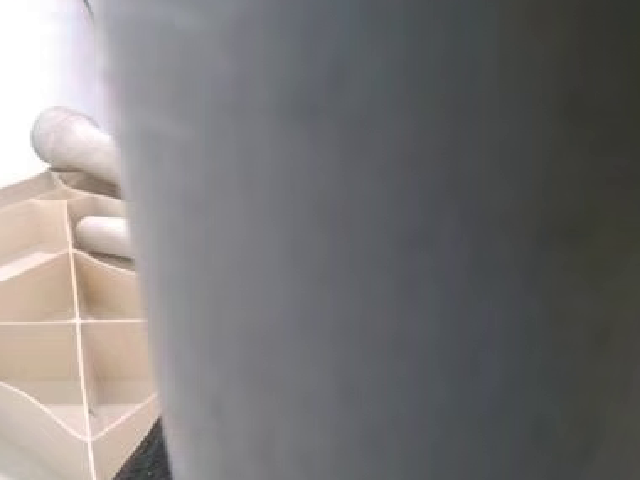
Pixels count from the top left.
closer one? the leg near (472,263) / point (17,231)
the leg near (472,263)
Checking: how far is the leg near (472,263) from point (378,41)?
1.7 cm
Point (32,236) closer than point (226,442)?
no
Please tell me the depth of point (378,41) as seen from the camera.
4.5 cm
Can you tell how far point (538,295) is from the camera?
4.8 cm
